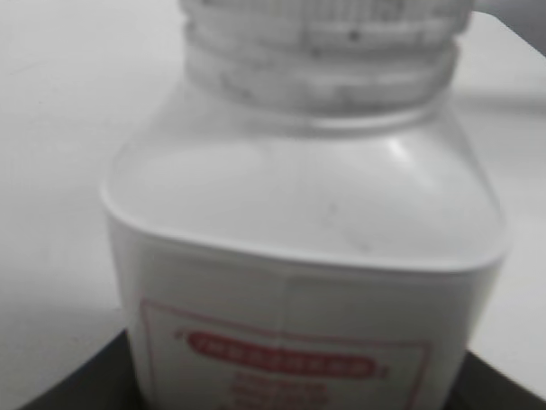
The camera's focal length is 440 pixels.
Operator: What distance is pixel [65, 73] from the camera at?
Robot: 31.3 cm
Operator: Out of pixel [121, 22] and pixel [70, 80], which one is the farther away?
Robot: pixel [121, 22]
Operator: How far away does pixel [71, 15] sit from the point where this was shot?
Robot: 43.2 cm
